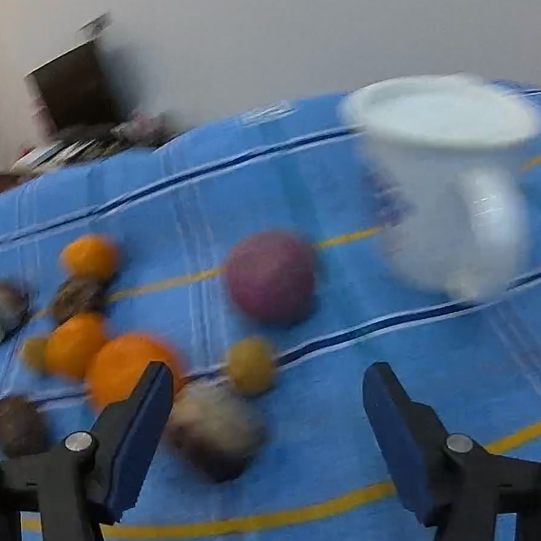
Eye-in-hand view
Comparing the small tan round fruit at pixel (250,361) and the purple round fruit at pixel (269,269), the physically smaller object is the small tan round fruit.
To get to the spot where the purple round fruit at pixel (269,269) is, the small tan round fruit at pixel (250,361) should go, by the camera's axes, 9mm to the right, 42mm up and 5mm forward.
Toward the white enamel mug, the purple round fruit at pixel (269,269) must move in the image in this vertical direction: up.
The white enamel mug, when compared with the purple round fruit at pixel (269,269) in the photo, sits on the right.
